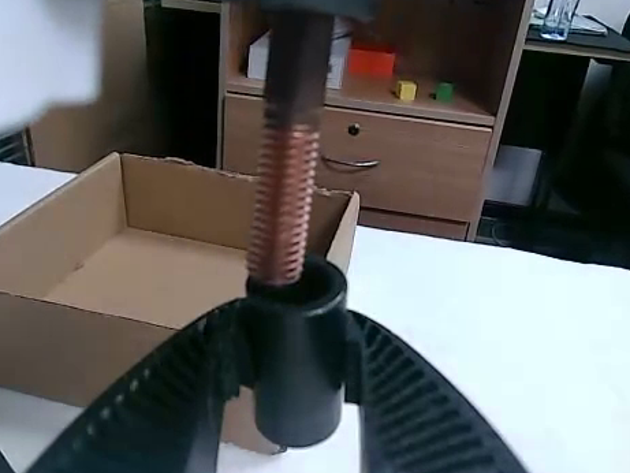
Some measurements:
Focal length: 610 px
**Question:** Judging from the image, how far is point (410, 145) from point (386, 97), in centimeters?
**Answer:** Somewhere around 10.9 cm.

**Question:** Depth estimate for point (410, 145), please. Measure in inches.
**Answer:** It's 47.1 in away.

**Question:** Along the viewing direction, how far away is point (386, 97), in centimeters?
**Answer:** That's 121.3 cm.

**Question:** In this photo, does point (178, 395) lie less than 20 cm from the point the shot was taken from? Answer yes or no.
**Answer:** Yes.

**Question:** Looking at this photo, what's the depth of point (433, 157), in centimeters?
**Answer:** The camera is 120.3 cm from point (433, 157).

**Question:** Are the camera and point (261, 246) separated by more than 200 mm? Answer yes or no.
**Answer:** No.

